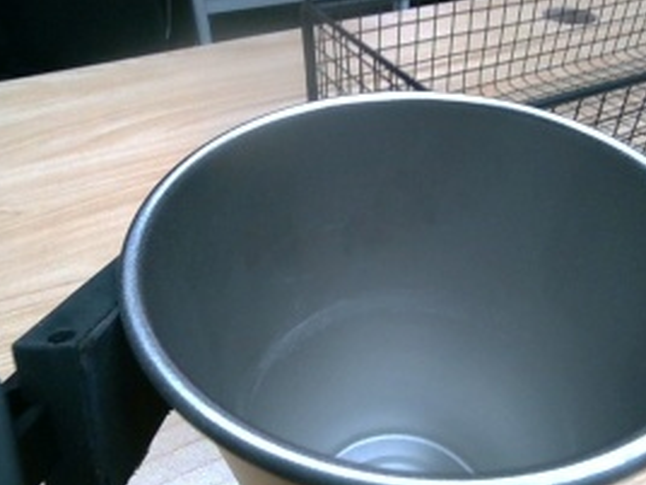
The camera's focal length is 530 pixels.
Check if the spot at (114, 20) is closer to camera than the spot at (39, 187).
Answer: no
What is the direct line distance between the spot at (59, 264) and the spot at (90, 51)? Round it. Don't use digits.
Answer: one hundred fifty-six centimetres
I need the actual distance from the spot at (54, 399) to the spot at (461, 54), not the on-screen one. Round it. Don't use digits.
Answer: thirty-seven centimetres
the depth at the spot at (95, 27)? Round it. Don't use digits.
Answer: one hundred fifty-two centimetres
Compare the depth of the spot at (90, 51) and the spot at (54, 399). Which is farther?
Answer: the spot at (90, 51)
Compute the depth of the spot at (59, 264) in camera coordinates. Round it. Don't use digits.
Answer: twenty-four centimetres
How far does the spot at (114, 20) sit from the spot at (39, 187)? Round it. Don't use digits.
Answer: one hundred forty centimetres
